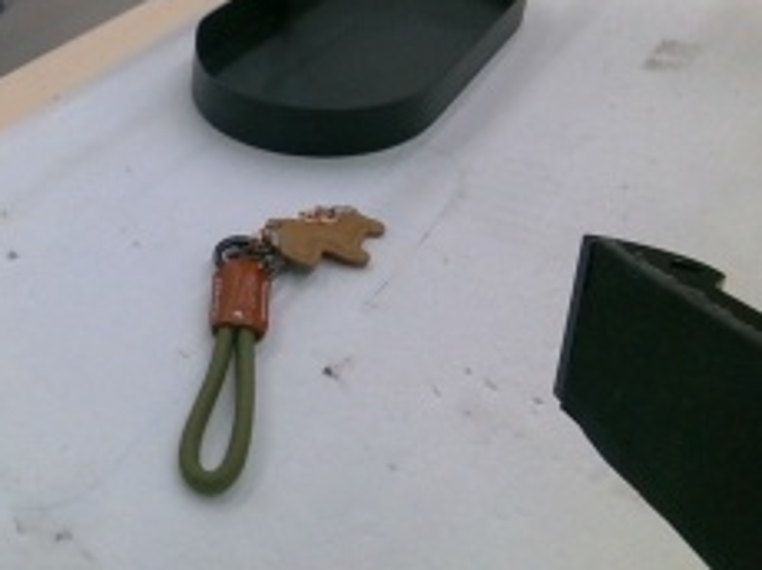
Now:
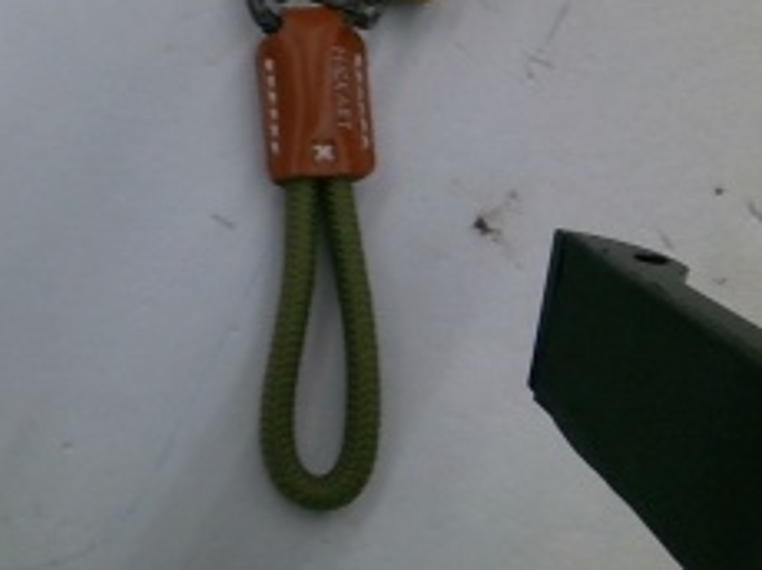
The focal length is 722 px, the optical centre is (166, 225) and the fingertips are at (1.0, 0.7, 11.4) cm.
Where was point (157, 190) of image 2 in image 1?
[149, 336]
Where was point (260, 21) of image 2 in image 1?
[216, 264]
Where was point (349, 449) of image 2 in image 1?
[230, 454]
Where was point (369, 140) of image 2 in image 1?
[264, 316]
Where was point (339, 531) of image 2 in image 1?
[218, 514]
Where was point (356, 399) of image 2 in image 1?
[237, 432]
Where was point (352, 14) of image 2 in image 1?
[267, 267]
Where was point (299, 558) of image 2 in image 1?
[189, 525]
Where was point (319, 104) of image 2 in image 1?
[239, 293]
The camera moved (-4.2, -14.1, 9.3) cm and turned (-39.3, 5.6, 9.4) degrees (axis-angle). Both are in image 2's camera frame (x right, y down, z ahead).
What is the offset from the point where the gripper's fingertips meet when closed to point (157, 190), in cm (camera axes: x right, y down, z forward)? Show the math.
In image 1: (149, 336)
Lens distortion: small
Corrected for the turn = (149, 336) rotated by (39.3, -5.6, -9.4) degrees = (42, -192)
Shift in y = -192 − 190 = -382 px
Pixels from centre = -192 − 225 = -417 px
Depth = (focal length × move down − pixels from centre × move ahead) / shift = (722 × (-14.1) − (-417) × 9.3) / (-382) = (-10180.2 − (-3878.1)) / (-382) = -6302.1 / (-382) = 16.5 cm
Right of the camera = (x − centre x) × depth / focal length = (157 − 166) × 16.5 / 722 = -0.2 cm
Down from the camera = (y − centre y) × depth / focal length = (190 − 225) × 16.5 / 722 = -0.8 cm
From the fingertips = (right, down, depth) − fingertips = (-0.2, -0.8, 16.5) − (1.0, 0.7, 11.4) = (-1.2, -1.5, 5.1) cm
Between the fingers? no
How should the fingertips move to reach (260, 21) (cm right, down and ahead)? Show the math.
In image 1: (216, 264)
Lens distortion: small
Corrected for the turn = (216, 264) rotated by (39.3, -5.6, -9.4) degrees = (104, -306)
Shift in y = -306 − 21 = -327 px
Pixels from centre = -306 − 225 = -531 px
Depth = (focal length × move down − pixels from centre × move ahead) / shift = (722 × (-14.1) − (-531) × 9.3) / (-327) = (-10180.2 − (-4938.3)) / (-327) = -5241.9 / (-327) = 16.0 cm
Right of the camera = (x − centre x) × depth / focal length = (260 − 166) × 16.0 / 722 = 2.1 cm
Down from the camera = (y − centre y) × depth / focal length = (21 − 225) × 16.0 / 722 = -4.5 cm
From the fingertips = (right, down, depth) − fingertips = (2.1, -4.5, 16.0) − (1.0, 0.7, 11.4) = (1.1, -5.2, 4.6) cm
Between the fingers? no
